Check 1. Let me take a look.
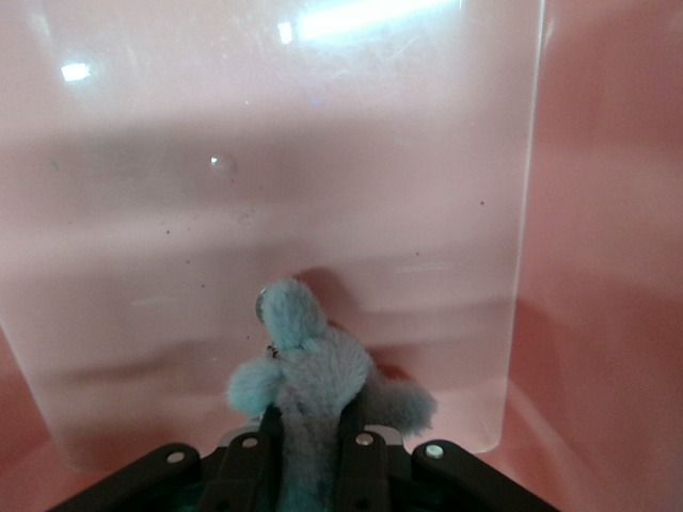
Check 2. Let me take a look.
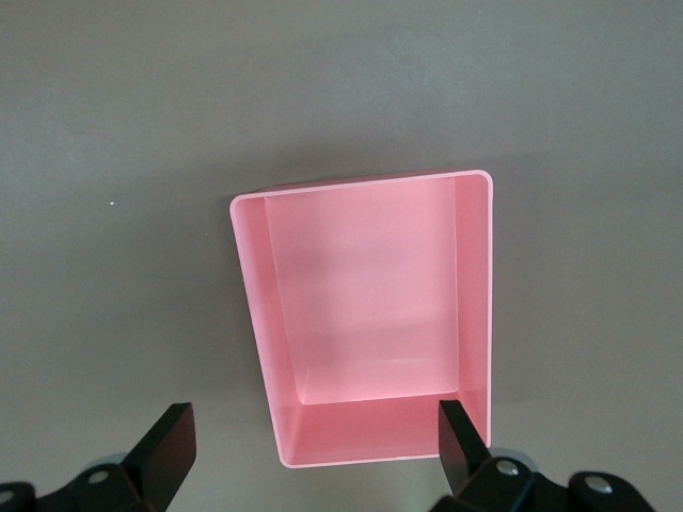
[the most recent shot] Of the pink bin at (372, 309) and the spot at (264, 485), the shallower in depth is the pink bin at (372, 309).
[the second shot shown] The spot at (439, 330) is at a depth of 52.6 cm.
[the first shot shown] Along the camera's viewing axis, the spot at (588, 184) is 11.7 cm out.
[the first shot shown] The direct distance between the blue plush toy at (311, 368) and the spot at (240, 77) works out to 9.9 cm.
